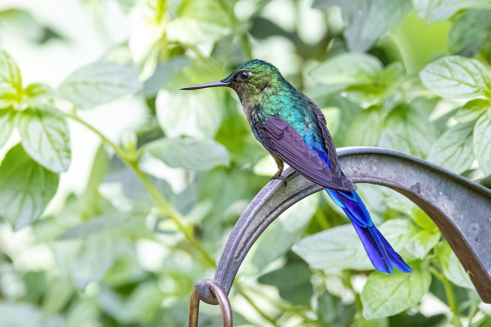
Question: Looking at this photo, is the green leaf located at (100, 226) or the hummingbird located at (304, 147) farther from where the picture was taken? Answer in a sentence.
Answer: Between the hummingbird located at (304, 147) and the green leaf located at (100, 226), the one that lies farther from the camera is the green leaf.

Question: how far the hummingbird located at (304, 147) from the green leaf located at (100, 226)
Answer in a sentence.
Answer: The distance separating the hummingbird located at (304, 147) and the green leaf located at (100, 226) is roughly 108 millimeters.

